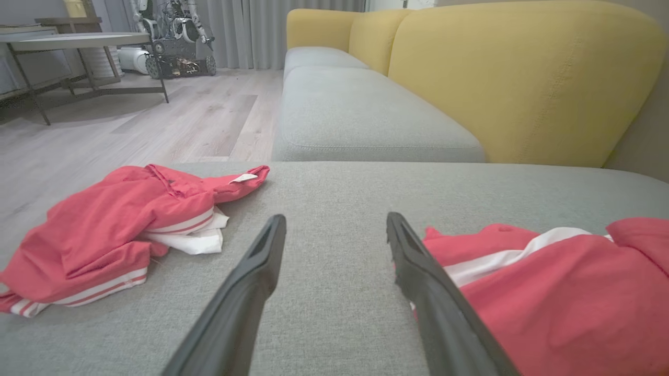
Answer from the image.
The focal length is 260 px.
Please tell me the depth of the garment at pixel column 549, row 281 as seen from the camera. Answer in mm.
Roughly 179 mm.

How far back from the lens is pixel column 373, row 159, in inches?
Close to 24.5 in.

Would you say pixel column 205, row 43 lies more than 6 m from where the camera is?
no

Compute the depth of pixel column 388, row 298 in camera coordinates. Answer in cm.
Its depth is about 22.5 cm.

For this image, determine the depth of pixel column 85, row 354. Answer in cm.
Approximately 17.9 cm.

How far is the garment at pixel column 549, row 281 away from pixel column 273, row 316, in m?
0.211 m or so.

